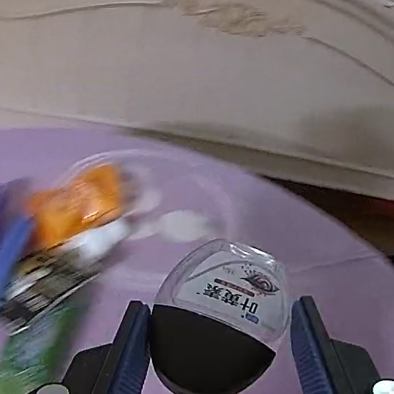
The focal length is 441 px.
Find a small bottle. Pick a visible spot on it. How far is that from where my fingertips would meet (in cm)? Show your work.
Where the fingertips would meet: at (220, 317), depth ≈ 13.1 cm
Small bottle: at (225, 320), depth ≈ 11.7 cm
Forward = object depth − fingertip depth = 11.7 − 13.1 = -1.4 cm
Right of the fingertips ≈ 0.1 cm
Down from the fingertips ≈ -0.3 cm
Distance = √(forward² + right² + down²) = √((-1.4)² + 0.1² + (-0.3)²) = 1.4 cm
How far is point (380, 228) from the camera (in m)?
1.402
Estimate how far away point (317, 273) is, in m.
0.322
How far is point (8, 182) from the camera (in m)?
0.326
